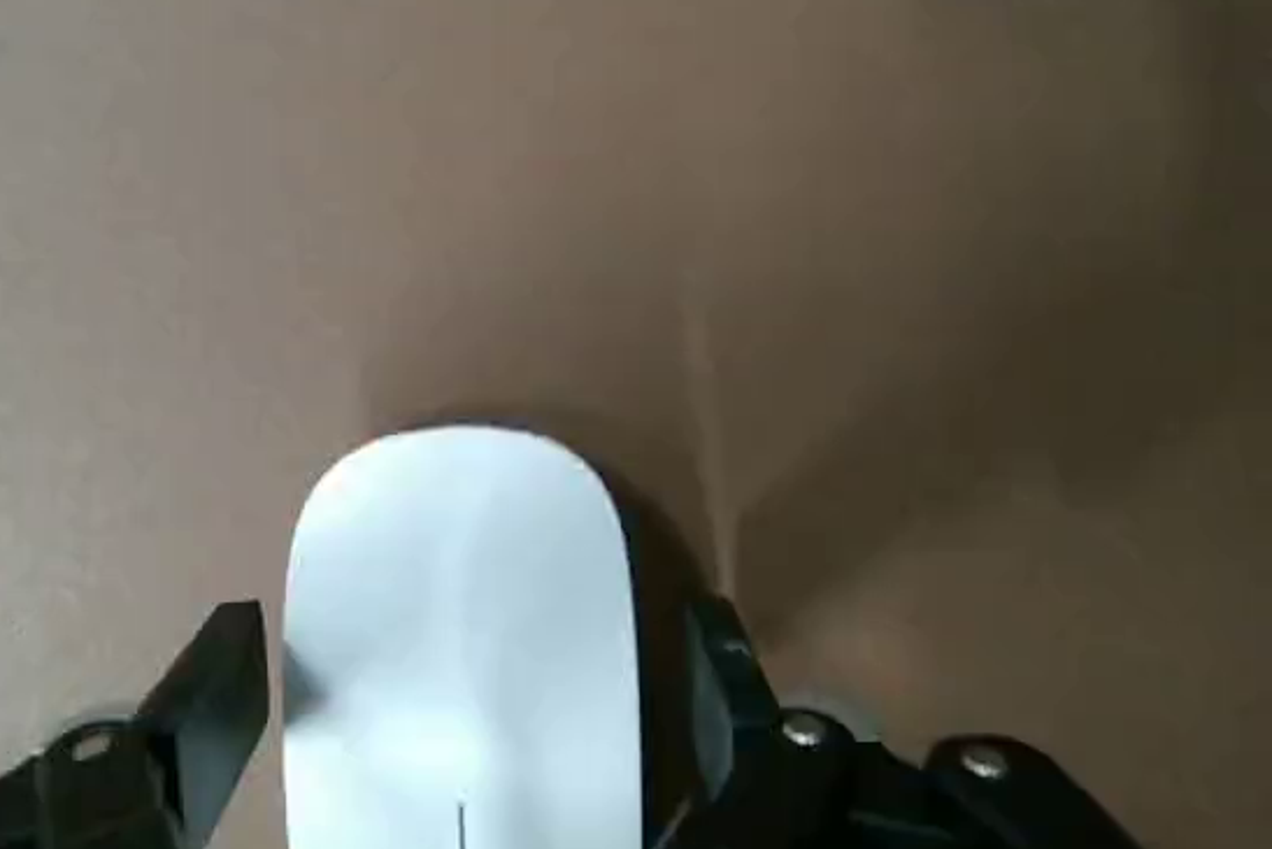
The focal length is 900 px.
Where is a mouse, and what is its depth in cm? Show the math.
Pixel: (463, 701)
Edges: (282, 644), (636, 644)
Span in pixels = 636 - 282 = 354 px
Real span: about 5.7 cm
Depth = focal length * real span / span in pixels = 900 * 5.7 / 354 = 14.5 cm
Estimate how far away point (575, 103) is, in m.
0.16
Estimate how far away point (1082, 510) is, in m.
0.16
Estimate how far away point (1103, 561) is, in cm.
16.0
